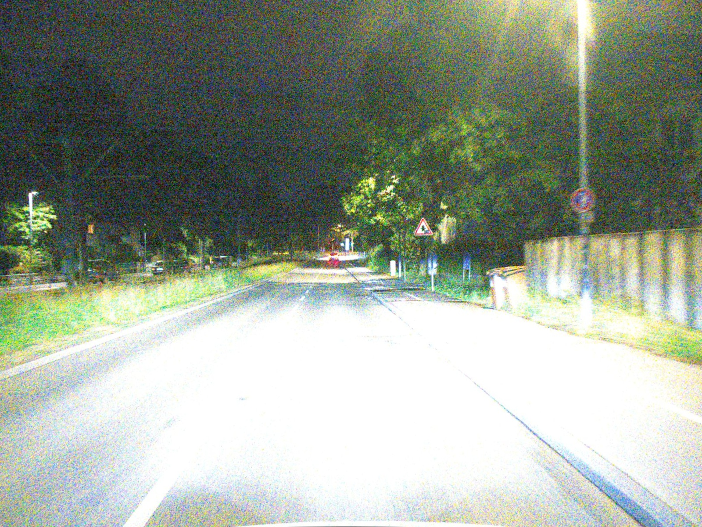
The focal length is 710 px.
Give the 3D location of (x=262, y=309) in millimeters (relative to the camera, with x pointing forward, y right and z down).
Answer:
(22715, -2844, 1403)

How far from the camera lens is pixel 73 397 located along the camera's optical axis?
7.85m

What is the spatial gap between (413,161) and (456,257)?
20237mm

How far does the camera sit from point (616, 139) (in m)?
23.7

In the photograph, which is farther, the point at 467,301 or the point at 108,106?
the point at 108,106

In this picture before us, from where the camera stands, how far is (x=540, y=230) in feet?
93.2

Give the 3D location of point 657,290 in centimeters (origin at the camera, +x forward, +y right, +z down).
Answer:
(1182, 509, 43)

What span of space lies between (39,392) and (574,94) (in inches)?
700

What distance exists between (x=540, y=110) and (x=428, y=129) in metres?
4.81

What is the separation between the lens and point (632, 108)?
77.9 feet

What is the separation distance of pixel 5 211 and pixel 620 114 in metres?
46.2

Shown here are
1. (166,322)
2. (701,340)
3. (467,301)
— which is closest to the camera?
(701,340)

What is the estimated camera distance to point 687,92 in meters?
26.0

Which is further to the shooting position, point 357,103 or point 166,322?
point 357,103

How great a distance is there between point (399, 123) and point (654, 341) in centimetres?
1583

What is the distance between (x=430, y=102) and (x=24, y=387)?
60.6ft

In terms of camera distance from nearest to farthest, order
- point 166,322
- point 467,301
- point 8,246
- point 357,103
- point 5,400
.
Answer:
point 5,400, point 166,322, point 467,301, point 357,103, point 8,246

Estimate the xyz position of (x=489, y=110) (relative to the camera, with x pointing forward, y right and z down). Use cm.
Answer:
(2235, 437, -459)

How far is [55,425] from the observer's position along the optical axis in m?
6.57

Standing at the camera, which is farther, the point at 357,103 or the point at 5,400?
the point at 357,103

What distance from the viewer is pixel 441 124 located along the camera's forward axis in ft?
92.1

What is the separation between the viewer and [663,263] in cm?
1175

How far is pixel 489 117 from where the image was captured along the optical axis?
72.4ft
